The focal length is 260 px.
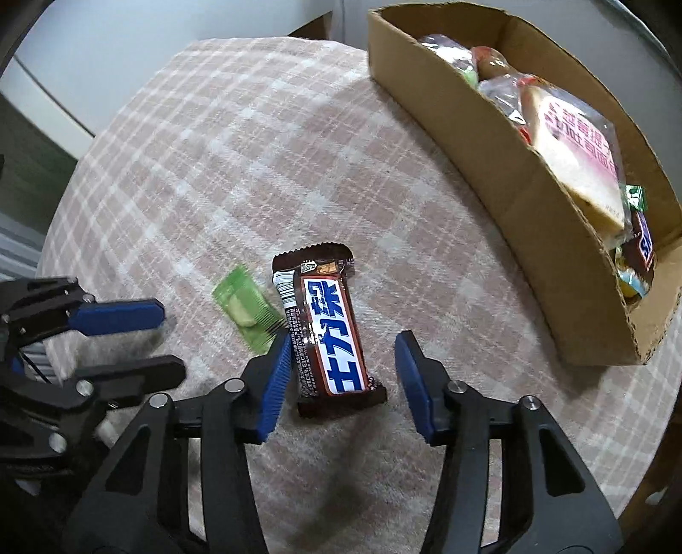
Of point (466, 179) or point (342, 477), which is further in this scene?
point (466, 179)

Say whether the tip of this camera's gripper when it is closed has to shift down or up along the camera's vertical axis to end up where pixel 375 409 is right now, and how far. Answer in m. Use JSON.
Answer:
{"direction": "down", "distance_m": 0.029}

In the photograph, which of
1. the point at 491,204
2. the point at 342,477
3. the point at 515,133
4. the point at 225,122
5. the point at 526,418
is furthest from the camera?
the point at 225,122

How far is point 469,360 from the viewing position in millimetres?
112

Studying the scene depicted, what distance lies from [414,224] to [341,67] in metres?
0.15

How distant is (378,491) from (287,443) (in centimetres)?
5.5

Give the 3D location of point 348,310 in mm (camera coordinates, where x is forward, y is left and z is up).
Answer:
(103, -2, -16)

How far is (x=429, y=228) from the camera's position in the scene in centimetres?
12.9

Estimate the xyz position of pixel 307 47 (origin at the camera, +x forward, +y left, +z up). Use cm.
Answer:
(17.8, 3.3, 20.7)

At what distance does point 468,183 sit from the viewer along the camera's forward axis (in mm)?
133

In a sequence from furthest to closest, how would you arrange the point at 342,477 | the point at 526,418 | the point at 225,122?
the point at 225,122, the point at 342,477, the point at 526,418

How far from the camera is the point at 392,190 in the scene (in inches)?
5.36

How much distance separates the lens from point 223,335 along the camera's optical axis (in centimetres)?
12.5

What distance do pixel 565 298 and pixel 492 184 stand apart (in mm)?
71

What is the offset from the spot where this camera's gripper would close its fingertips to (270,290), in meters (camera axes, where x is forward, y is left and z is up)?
(0.000, 0.038, 0.026)

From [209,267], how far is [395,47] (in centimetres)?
17.0

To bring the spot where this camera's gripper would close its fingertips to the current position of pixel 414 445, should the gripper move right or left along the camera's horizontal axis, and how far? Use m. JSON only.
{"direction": "right", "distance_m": 0.034}

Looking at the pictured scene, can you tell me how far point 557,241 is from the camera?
8.7 cm

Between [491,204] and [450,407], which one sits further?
[491,204]

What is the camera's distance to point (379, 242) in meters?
0.13

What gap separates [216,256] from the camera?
137mm

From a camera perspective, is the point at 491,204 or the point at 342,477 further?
the point at 491,204

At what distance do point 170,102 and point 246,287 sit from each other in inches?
9.08

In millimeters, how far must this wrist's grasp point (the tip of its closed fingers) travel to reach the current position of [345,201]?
73

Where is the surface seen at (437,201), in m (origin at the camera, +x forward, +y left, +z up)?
(0.132, -0.051, 0.037)

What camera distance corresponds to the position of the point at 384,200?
13.5 cm

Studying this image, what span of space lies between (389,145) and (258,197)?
8.4cm
